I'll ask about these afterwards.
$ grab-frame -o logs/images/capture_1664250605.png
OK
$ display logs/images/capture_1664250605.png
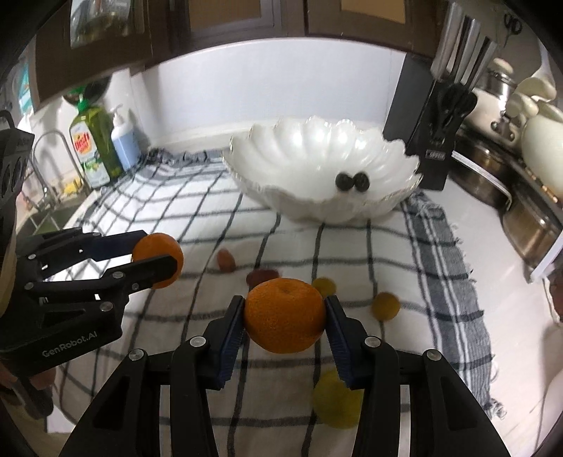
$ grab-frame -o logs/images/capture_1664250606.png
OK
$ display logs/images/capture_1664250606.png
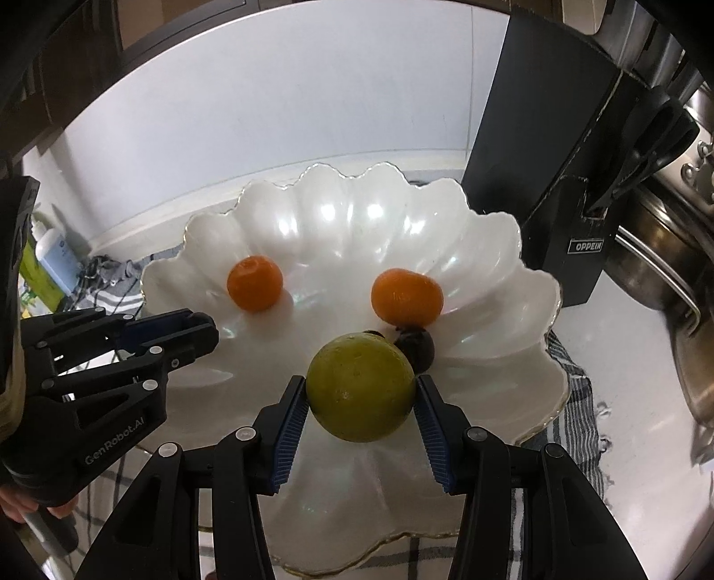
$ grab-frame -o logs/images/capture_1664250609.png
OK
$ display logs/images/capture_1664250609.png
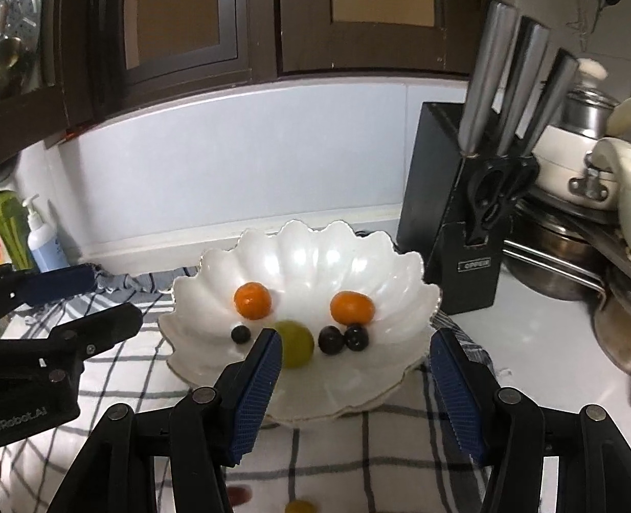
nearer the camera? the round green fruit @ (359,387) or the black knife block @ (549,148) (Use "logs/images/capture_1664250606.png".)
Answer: The round green fruit, I think.
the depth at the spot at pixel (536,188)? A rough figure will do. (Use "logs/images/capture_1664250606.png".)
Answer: Looks like 14 cm.
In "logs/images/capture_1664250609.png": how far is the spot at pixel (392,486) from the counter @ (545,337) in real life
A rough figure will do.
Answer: My estimate is 25 cm.
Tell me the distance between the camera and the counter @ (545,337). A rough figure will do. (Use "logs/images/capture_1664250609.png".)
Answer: It's about 29 cm away.
